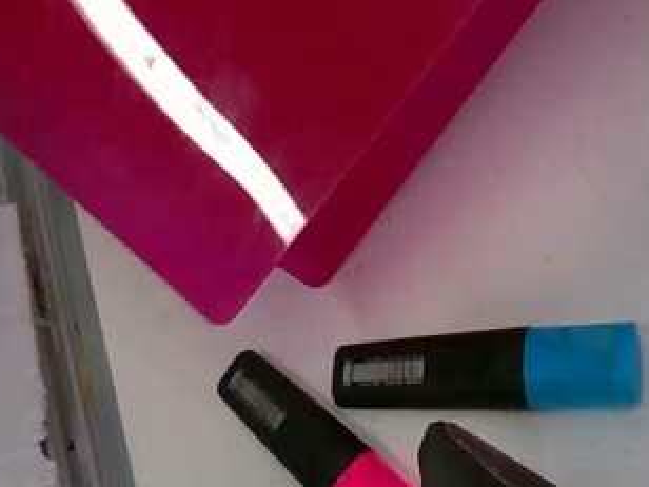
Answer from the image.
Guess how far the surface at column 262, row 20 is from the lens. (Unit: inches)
Estimated at 9.9 in.
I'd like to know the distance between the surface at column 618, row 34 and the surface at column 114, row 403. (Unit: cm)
About 25.9 cm, straight-line.
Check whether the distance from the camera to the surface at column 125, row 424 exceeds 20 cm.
Yes.
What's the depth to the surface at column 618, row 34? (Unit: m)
The surface at column 618, row 34 sits about 0.308 m away.
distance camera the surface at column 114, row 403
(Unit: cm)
38.0 cm from the camera.
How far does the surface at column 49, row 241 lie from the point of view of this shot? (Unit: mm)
Roughly 456 mm.
